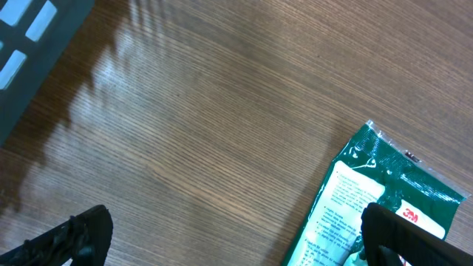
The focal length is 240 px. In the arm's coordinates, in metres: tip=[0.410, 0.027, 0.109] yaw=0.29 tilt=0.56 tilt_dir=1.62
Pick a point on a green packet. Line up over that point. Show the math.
Green packet: pixel (377, 174)
Going straight down, the gripper lands at: (216, 182)
Gap right in the picture ~ 0.154 m
Gap up in the picture ~ 0.007 m
Picture right, in the arm's axes = (cos(yaw), sin(yaw)) = (cos(0.29), sin(0.29)) = (0.958, 0.286)
Picture up, in the arm's axes = (-sin(yaw), cos(yaw)) = (-0.286, 0.958)
Move = gap right * picture right + gap up * picture up = 0.154 * (0.958, 0.286) + 0.007 * (-0.286, 0.958) = (0.146, 0.051) m
Target = tip + move = (0.410, 0.027) + (0.146, 0.051) = (0.556, 0.078) m
Length of the move = sqrt(0.146**2 + 0.051**2) = 0.155 m
Lined up before moving (within 0.02 m)? 0.155 >= 0.02, so no
